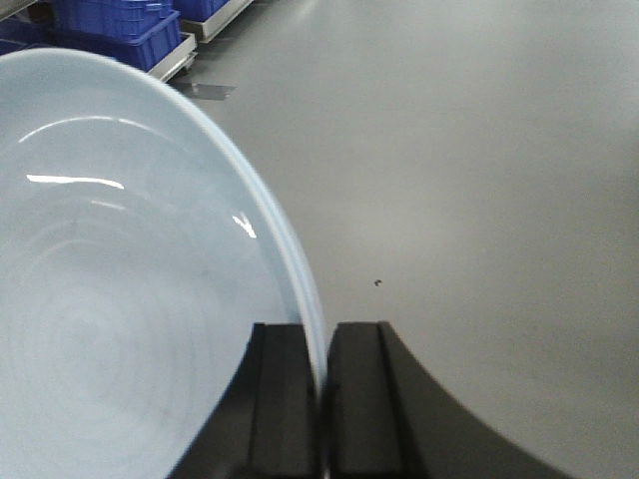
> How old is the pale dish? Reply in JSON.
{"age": null, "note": "The photo can't show how old the dish is."}
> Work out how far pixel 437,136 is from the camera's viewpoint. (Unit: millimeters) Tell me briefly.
Around 1799 millimeters.
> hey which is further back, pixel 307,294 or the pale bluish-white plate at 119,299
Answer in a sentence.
The pale bluish-white plate at 119,299 is more distant.
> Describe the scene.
A shiny, pale round dish fills much of the left side, next to the dark fingers of a gripper. Behind them is a broad, mostly bare grey surface with a small dark speck on it. Blue crates sit near the top left corner.
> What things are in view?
A pale round dish, dark gripper fingers, blue crates and a grey surface with a small dark speck are in view.
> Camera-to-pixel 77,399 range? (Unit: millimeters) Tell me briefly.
About 148 millimeters from the camera.
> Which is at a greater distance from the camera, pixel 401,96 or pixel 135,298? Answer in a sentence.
Pixel 401,96, it's more distant.
